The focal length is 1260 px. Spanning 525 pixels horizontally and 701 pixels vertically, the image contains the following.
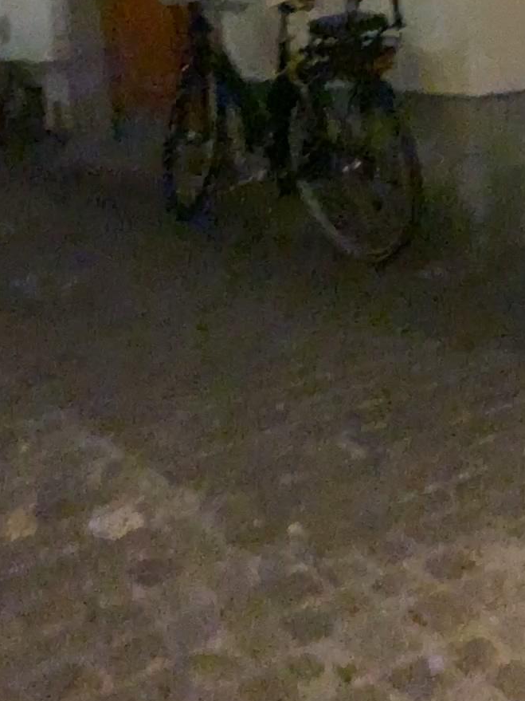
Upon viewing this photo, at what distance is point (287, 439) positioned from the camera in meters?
2.91

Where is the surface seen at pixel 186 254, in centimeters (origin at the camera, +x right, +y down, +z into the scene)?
(-27, -34, 438)

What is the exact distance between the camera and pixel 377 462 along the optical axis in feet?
9.06

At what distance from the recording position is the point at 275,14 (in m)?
4.54

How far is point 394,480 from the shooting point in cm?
267

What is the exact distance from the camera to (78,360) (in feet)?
11.4

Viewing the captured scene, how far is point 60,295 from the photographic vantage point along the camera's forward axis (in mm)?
4043

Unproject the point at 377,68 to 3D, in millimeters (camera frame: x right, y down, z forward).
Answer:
(390, -960, 4219)

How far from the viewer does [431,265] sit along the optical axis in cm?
401

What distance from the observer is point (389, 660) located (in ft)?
6.79

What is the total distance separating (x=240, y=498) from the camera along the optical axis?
264 centimetres
